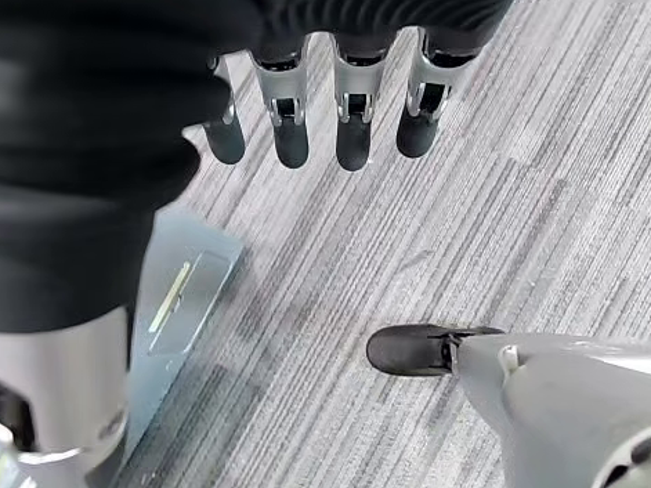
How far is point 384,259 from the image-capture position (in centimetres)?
60.4

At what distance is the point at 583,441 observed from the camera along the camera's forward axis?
0.319 ft

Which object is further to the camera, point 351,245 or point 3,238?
point 351,245

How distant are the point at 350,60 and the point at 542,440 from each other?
0.115m

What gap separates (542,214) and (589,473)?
552mm

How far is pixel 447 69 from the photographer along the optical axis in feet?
0.408

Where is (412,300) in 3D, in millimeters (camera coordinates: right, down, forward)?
(118, 77, 588)

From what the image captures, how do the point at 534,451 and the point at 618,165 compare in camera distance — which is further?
the point at 618,165

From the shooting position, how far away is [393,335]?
0.577 meters

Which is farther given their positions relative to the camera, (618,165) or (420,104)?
(618,165)

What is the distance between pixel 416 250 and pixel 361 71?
1.584ft

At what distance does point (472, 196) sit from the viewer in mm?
603

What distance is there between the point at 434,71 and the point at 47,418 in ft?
0.393

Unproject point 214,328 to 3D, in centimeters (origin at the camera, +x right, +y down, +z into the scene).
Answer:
(-16.1, 12.3, 62.2)

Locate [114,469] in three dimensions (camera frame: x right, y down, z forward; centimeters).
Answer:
(-4.0, 4.2, 7.9)

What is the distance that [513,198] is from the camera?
595 millimetres

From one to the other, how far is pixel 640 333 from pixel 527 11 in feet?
1.512

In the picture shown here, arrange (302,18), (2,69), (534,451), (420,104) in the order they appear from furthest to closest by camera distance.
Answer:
(420,104), (534,451), (302,18), (2,69)

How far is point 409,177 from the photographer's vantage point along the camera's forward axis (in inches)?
24.44

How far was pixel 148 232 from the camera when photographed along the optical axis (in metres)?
0.065

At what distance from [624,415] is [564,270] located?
53.2 centimetres

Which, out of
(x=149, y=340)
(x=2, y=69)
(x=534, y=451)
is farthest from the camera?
(x=149, y=340)

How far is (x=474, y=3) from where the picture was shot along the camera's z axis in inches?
3.14
